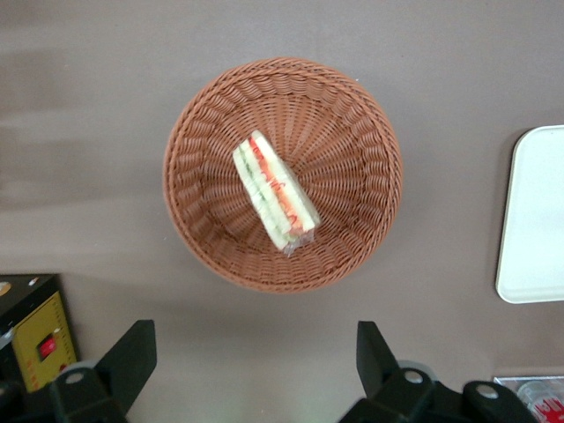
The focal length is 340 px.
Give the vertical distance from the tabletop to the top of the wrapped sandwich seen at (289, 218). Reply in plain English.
Its top is 13.0 centimetres up.
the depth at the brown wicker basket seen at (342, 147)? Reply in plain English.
It's about 44.0 centimetres away.
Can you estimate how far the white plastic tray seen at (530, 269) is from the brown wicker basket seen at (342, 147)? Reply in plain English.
That's roughly 35.1 centimetres.
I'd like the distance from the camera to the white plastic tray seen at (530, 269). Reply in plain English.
It's about 51.4 centimetres away.
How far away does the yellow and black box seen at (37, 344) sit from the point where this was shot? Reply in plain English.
It's 46.1 centimetres away.
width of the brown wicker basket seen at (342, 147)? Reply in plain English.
I'd estimate 29.2 centimetres.
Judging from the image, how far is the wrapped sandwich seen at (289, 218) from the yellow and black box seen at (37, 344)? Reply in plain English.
My estimate is 39.3 centimetres.
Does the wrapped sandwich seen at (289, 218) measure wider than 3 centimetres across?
Yes.
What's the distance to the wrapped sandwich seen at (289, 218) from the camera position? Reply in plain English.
Close to 36.4 centimetres.
